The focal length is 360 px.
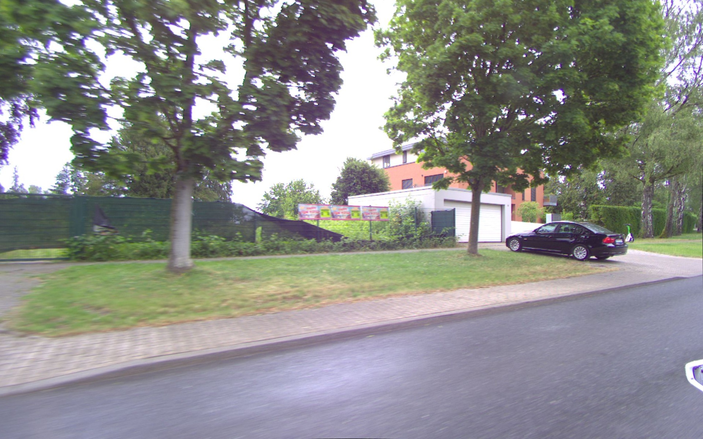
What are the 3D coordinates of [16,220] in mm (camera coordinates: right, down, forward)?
(-9255, -59, 9876)

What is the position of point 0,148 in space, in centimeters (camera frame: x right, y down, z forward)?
(-2270, -455, 2314)

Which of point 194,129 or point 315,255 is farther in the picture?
point 315,255

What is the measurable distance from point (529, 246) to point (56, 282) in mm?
16374

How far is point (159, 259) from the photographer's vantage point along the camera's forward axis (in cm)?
962

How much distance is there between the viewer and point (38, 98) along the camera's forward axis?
21.4ft

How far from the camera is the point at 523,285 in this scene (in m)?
7.77

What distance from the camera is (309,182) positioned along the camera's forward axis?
5962cm

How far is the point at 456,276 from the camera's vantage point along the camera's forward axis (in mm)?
8488

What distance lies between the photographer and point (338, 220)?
16.2 metres

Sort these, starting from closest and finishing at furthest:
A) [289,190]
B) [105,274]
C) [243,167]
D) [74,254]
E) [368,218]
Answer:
[243,167] < [105,274] < [74,254] < [368,218] < [289,190]

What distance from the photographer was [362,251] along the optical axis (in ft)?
39.3

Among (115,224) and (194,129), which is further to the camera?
(115,224)

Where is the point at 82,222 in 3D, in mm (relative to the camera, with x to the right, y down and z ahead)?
(-8018, 9, 10620)

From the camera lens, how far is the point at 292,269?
8662mm

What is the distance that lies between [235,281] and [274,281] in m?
0.75

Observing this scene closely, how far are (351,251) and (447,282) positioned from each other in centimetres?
476

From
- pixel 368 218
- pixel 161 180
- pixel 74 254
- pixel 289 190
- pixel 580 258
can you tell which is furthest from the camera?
pixel 289 190

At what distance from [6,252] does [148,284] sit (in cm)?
796

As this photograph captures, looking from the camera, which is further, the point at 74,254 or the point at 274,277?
the point at 74,254

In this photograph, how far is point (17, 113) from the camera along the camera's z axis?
2185 cm

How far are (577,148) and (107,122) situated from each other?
515 inches

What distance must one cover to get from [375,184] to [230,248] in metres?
16.6
